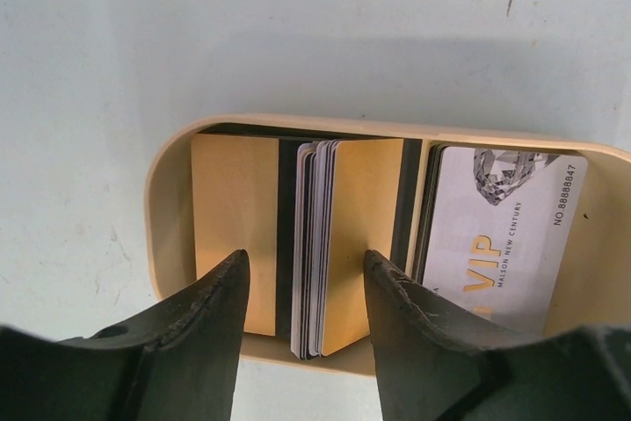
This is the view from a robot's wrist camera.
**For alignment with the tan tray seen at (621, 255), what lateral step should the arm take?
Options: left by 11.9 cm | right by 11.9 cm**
right by 11.9 cm

